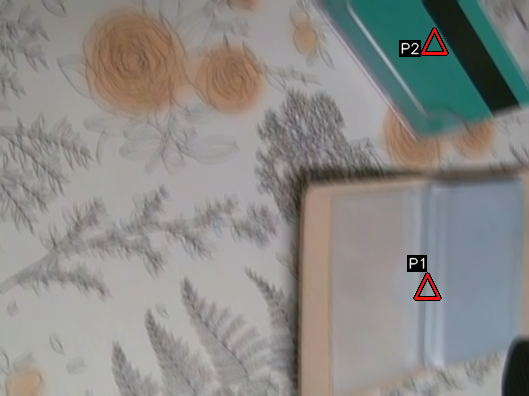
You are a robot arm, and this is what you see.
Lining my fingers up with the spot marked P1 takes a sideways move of 3.8 in to the right.
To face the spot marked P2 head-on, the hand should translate 3.3 in to the right and 0.8 in up.
